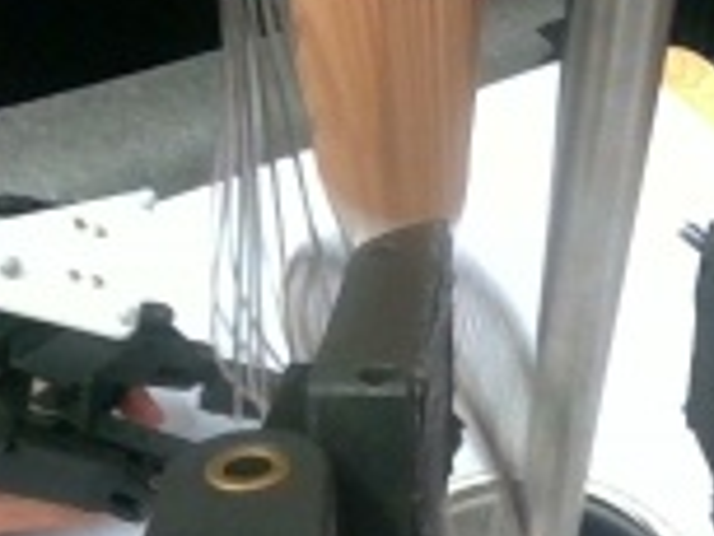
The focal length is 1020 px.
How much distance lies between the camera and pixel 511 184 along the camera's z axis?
0.53 metres

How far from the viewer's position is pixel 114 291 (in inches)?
12.45

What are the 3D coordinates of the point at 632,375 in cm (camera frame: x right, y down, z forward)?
(12.4, 4.8, 44.3)

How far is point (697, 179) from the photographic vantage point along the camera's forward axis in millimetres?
524

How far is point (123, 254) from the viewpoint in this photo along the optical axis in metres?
0.33

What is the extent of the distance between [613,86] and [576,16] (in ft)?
0.04

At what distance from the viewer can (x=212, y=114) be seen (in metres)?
1.62

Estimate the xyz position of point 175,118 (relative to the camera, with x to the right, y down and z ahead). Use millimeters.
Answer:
(-277, -233, 1622)

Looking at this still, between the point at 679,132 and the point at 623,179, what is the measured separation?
40.0cm

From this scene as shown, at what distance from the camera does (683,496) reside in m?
0.40

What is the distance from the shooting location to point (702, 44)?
1623mm

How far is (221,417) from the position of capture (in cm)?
42.9

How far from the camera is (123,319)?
0.32m

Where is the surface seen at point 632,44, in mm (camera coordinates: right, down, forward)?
(45, -36, 159)
